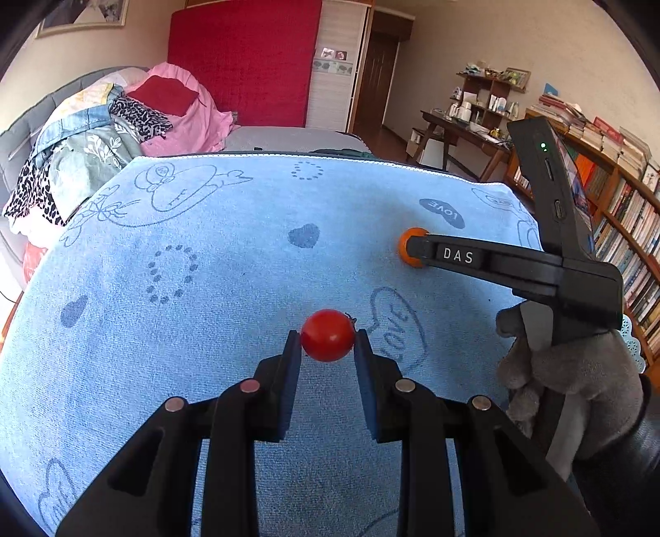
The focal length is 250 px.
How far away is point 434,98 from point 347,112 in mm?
1255

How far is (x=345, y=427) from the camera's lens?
0.439 ft

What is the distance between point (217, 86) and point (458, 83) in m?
2.80

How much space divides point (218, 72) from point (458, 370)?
3228 mm

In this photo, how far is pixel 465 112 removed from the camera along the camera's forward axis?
168.4cm

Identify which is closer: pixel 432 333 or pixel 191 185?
pixel 432 333

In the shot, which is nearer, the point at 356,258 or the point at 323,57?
the point at 356,258

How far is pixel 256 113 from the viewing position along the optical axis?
2.40 m

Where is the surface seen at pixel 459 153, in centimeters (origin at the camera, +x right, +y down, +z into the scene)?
(145.4, -131.8, 230.4)

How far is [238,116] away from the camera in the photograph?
237.5 centimetres

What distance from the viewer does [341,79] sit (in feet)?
8.29

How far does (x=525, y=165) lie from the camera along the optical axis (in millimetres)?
99

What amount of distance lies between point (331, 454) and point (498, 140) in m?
2.03

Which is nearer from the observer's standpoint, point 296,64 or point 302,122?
point 296,64

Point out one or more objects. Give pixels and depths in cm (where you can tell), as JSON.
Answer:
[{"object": "blue towel", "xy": [231, 264], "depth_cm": 20.7}, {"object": "mandarin", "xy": [403, 245]}, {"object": "small red tomato", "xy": [328, 336], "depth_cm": 11.6}]

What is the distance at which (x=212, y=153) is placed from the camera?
15.35 inches

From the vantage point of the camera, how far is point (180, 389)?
128 millimetres

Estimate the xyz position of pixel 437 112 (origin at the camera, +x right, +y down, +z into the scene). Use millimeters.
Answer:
(1239, -1797, 2252)
